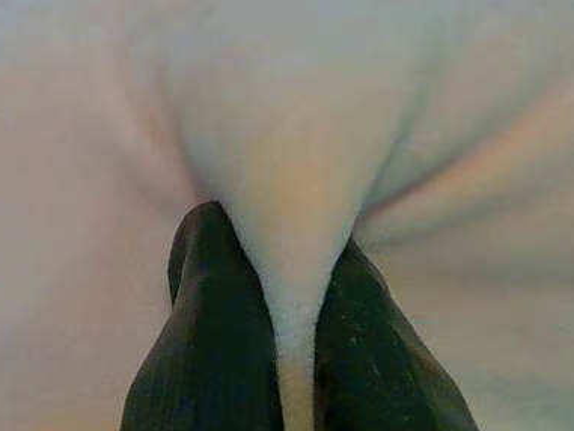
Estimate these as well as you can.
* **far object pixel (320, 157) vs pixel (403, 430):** pixel (320, 157)
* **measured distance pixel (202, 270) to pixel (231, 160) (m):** 0.020
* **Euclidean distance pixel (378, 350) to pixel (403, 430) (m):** 0.008
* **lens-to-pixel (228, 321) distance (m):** 0.067
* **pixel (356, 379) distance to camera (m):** 0.064
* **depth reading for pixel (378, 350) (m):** 0.066
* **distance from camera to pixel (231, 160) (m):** 0.086
